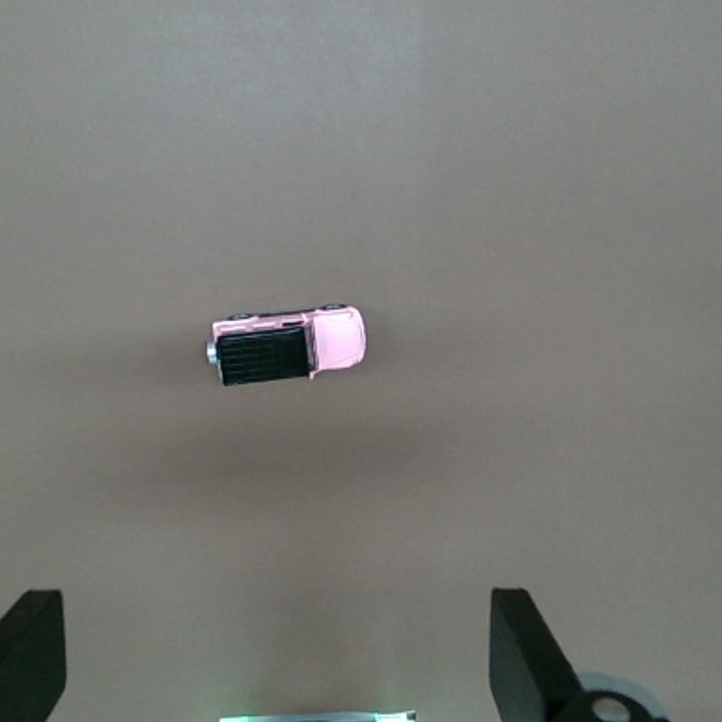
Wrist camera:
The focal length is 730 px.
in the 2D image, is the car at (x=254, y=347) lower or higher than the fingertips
higher

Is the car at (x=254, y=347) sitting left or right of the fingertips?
left

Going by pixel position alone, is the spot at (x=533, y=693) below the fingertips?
yes

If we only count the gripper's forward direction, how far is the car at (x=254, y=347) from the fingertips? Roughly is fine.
17 in

